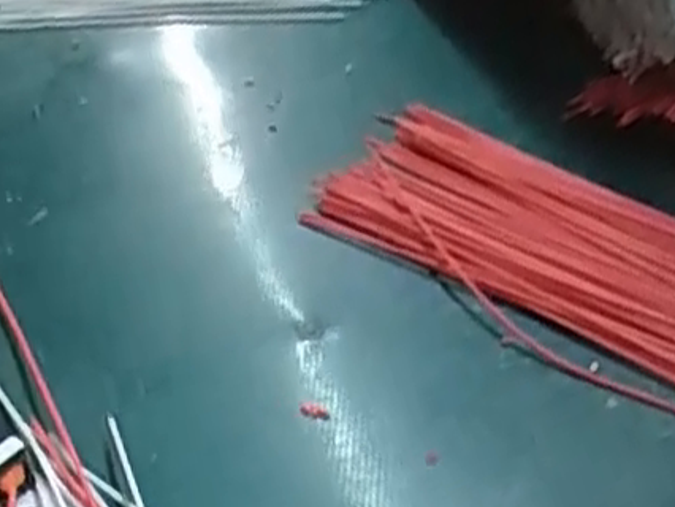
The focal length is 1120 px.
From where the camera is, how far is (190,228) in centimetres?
33.2

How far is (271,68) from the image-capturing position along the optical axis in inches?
15.61

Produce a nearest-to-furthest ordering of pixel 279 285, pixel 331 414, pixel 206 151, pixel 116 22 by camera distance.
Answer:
pixel 331 414
pixel 279 285
pixel 206 151
pixel 116 22

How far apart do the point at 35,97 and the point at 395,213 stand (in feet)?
0.451

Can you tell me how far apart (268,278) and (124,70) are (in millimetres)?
125

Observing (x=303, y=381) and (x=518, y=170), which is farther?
(x=518, y=170)

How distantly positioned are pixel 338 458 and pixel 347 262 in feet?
0.237

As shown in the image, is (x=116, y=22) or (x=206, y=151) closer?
(x=206, y=151)

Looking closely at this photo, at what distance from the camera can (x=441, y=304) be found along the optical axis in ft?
1.027

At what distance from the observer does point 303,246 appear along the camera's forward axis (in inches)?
13.15

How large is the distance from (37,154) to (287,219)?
0.086 m

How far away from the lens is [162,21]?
16.94 inches

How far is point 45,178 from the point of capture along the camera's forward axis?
0.341 meters

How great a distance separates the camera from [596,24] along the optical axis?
0.367 metres

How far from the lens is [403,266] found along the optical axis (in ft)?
1.057

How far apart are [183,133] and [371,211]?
7.0cm

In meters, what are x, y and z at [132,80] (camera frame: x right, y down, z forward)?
(-0.073, -0.062, 0.397)

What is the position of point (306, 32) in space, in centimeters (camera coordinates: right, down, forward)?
(-1.1, -8.1, 41.1)

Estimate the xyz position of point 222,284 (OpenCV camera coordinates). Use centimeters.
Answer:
(-3.3, 0.9, 31.8)

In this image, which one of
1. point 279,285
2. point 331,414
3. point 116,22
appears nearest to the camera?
point 331,414

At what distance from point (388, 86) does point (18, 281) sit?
0.459 ft

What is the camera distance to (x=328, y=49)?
0.400 meters

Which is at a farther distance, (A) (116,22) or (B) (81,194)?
(A) (116,22)
